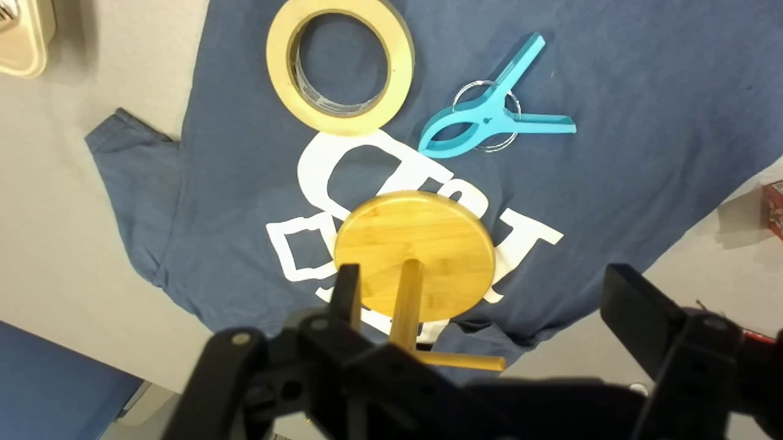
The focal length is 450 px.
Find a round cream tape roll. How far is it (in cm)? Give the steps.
Location: (341, 120)
Opposite edges: (268, 67), (413, 67)
Span in pixels = 413 - 268 = 145 px
True span ≈ 11.2 cm
Depth = focal length * true span / span in pixels = 450 * 11.2 / 145 = 34.8 cm
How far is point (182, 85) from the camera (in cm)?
40.8
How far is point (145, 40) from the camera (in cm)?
39.2
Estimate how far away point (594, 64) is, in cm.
33.8
